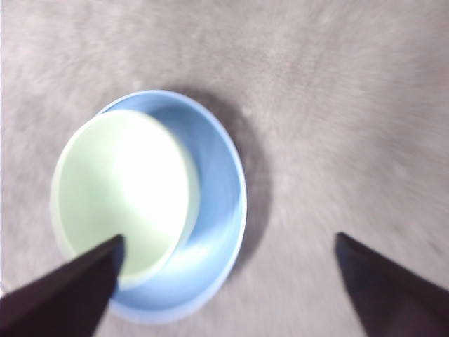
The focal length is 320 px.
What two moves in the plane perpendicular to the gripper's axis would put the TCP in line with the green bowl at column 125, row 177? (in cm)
left by 9.9 cm; down by 4.4 cm
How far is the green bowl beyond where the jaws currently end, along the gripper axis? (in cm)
17.0 cm
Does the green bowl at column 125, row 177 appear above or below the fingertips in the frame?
above
